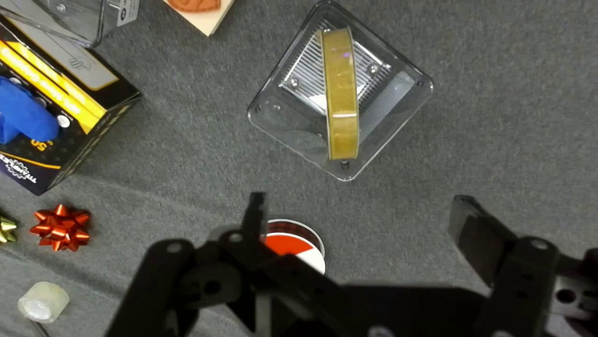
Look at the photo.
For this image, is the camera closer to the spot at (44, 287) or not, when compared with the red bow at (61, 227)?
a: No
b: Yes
a
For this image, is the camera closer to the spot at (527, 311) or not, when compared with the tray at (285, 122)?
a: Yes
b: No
a
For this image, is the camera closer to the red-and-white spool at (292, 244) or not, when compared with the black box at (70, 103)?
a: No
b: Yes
a
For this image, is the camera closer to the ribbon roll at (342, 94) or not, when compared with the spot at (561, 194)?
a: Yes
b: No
a
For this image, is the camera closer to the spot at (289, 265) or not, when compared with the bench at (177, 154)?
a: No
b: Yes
b
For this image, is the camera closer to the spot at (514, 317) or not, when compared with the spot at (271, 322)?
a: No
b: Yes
b
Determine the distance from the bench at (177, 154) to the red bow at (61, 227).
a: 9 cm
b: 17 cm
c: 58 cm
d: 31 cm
b
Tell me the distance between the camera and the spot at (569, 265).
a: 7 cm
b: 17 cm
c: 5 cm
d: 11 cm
d
